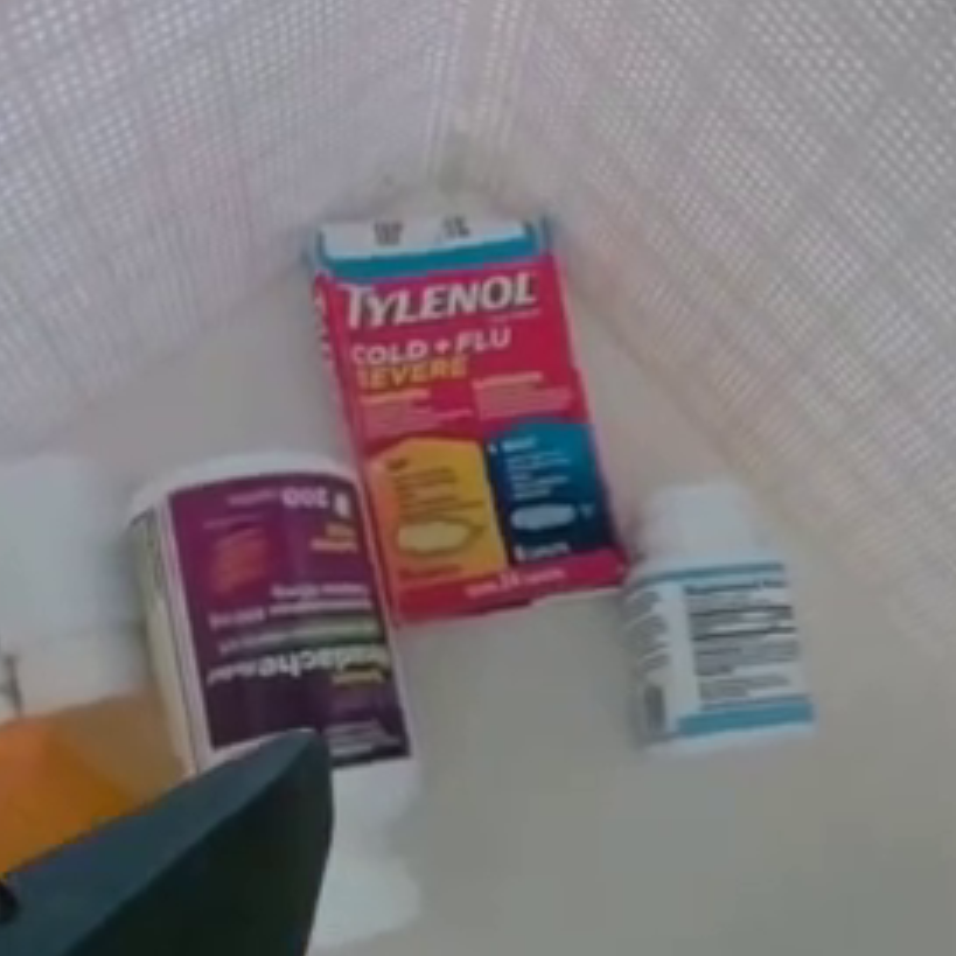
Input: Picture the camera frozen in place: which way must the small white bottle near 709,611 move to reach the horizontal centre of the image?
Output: left
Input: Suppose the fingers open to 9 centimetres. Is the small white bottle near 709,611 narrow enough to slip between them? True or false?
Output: True.
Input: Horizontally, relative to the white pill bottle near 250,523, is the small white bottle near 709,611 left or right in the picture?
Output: right
